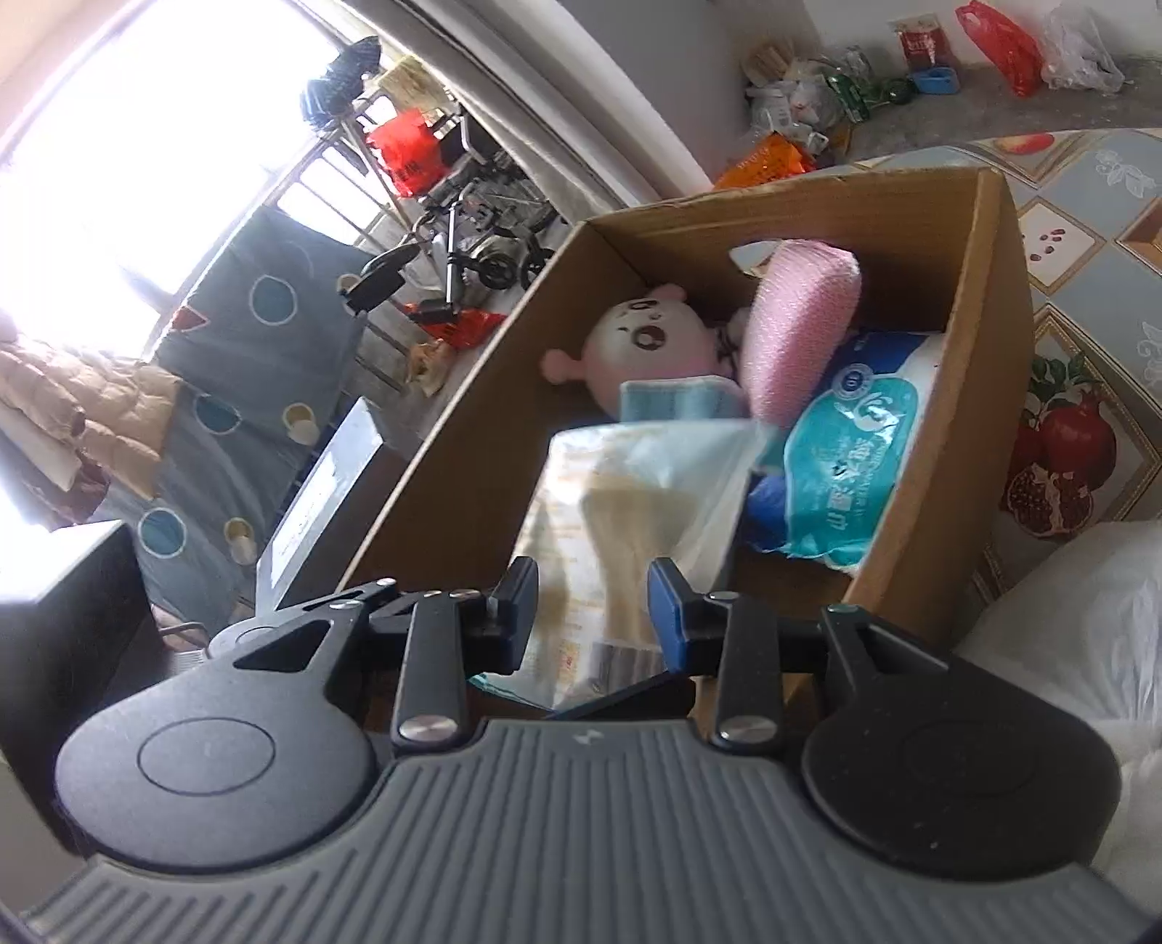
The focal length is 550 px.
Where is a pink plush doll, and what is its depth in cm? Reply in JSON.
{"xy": [647, 339], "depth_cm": 34.4}
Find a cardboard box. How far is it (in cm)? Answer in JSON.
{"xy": [934, 240], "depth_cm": 20.5}
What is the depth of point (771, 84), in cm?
136.8
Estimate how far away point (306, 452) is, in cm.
223.8
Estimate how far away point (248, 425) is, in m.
2.042
